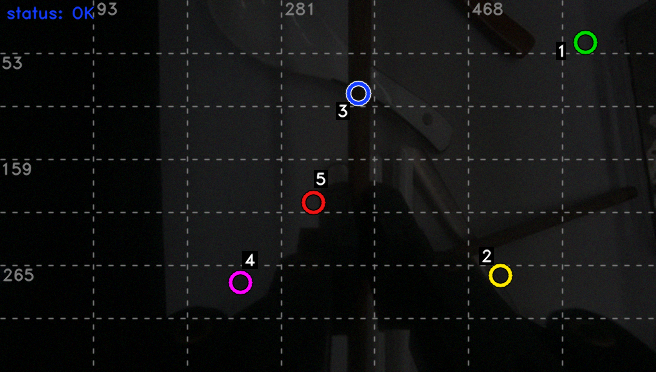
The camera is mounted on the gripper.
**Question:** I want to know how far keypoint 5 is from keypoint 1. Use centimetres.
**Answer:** About 18.8 cm.

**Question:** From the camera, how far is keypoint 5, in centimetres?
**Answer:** About 16.2 cm.

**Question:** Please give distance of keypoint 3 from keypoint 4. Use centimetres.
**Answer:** About 10.4 cm.

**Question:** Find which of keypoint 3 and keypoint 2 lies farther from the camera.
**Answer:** Keypoint 2.

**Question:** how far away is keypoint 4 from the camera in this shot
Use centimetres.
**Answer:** About 15.4 cm.

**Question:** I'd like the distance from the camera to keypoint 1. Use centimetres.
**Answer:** About 19.8 cm.

